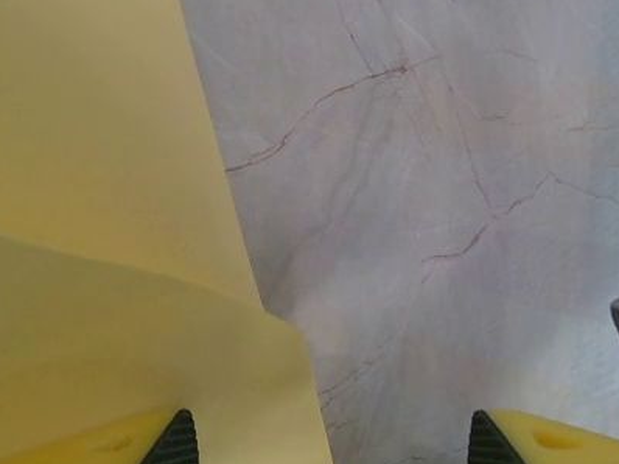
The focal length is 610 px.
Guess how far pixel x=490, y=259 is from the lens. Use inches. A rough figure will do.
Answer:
7
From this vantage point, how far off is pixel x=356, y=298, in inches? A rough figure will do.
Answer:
5
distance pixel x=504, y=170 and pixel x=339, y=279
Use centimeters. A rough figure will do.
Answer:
7
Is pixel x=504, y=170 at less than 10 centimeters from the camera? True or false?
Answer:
false
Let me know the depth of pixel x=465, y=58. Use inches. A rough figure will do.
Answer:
6
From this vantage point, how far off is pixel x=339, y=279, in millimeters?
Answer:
122
